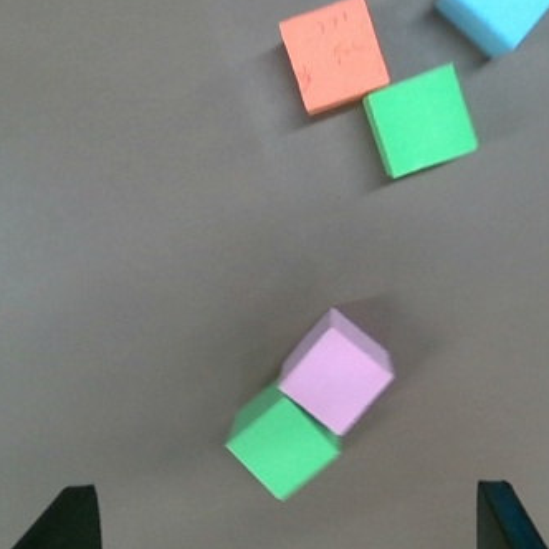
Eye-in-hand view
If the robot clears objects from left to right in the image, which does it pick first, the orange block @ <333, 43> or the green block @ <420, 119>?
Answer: the orange block
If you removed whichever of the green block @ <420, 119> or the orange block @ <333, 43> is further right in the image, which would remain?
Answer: the orange block
